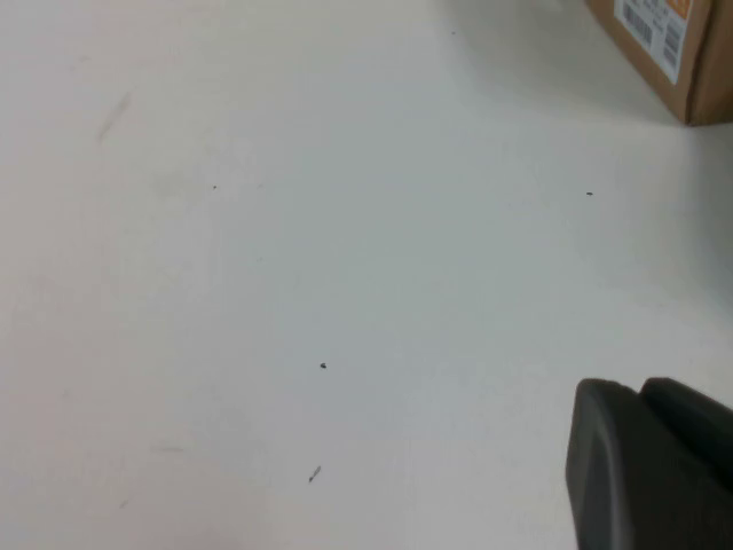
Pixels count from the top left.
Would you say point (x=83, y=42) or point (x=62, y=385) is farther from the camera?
point (x=83, y=42)
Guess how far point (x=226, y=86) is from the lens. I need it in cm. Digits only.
50.1
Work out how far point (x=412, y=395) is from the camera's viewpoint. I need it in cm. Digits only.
27.7
